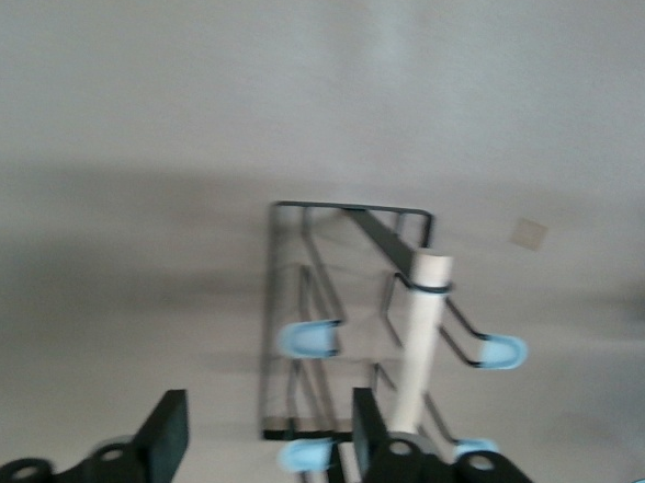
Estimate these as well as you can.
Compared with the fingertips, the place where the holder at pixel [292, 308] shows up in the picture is higher.
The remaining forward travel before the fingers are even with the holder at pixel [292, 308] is 21 centimeters.
